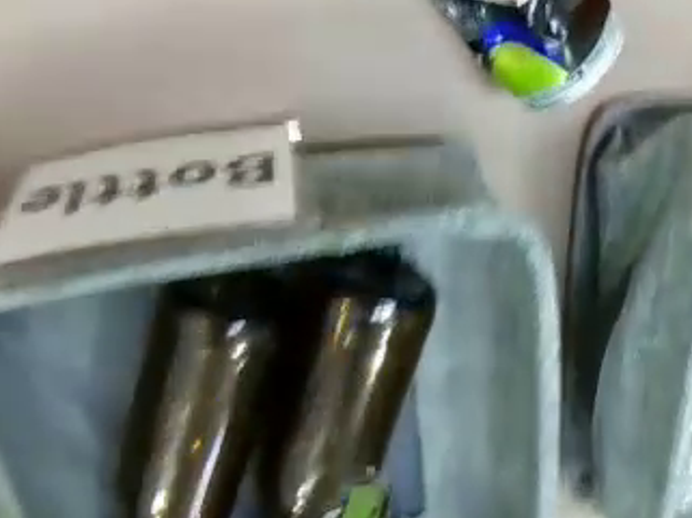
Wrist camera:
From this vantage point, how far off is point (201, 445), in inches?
12 in.
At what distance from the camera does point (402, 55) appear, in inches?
Approximately 13 in.
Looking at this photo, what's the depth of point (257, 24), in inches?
Estimated at 12 in.
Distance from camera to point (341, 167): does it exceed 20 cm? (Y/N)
Y
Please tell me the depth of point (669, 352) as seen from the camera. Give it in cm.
Point (669, 352) sits about 28 cm away.
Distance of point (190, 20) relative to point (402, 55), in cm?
My estimate is 9 cm.
